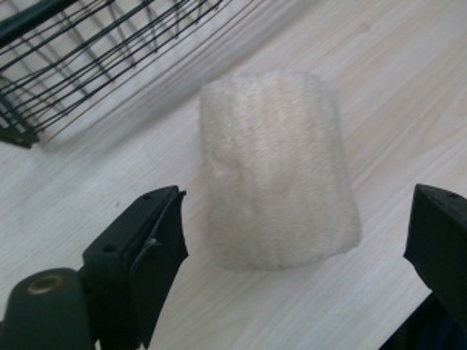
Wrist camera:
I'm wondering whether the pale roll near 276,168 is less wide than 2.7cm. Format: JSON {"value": false}
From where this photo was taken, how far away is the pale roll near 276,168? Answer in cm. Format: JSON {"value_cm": 12.4}
